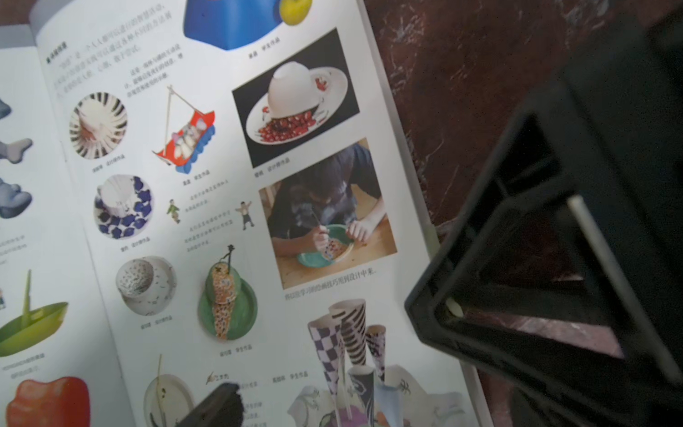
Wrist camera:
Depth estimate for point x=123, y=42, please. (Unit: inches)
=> 6.8 inches.
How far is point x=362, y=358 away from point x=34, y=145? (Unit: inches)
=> 8.3 inches.
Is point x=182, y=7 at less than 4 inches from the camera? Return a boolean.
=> False
